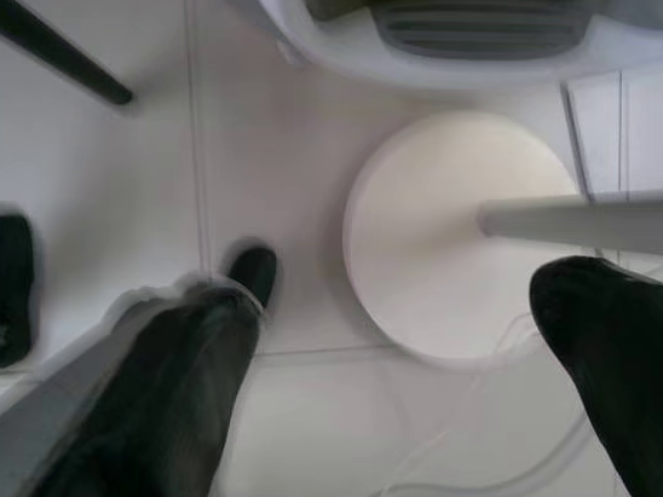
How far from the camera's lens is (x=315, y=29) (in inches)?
13.03

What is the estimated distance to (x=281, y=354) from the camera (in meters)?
0.661

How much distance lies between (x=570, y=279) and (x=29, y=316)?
0.673 metres

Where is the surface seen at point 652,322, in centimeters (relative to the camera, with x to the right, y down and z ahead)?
(4.6, 1.1, 6.8)

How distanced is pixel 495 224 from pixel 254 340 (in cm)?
52.8

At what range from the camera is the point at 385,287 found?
0.632 metres

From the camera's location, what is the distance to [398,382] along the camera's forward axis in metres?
0.676

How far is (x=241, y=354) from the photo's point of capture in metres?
0.095

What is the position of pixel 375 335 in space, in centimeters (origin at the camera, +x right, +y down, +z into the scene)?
(6.1, 11.8, 66.4)

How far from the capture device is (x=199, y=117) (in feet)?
2.053

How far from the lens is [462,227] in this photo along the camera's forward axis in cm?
62.7

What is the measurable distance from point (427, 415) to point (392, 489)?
116 mm

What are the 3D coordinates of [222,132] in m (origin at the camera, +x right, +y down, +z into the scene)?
(-0.138, -0.147, 0.630)

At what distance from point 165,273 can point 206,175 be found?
0.133 m

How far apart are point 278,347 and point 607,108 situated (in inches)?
22.52

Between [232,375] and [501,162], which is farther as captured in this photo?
[501,162]

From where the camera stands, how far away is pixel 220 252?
62.7 cm

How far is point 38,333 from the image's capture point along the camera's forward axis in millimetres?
616

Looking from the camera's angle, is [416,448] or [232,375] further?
[416,448]

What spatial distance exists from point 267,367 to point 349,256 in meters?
0.187

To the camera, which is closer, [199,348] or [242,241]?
[199,348]
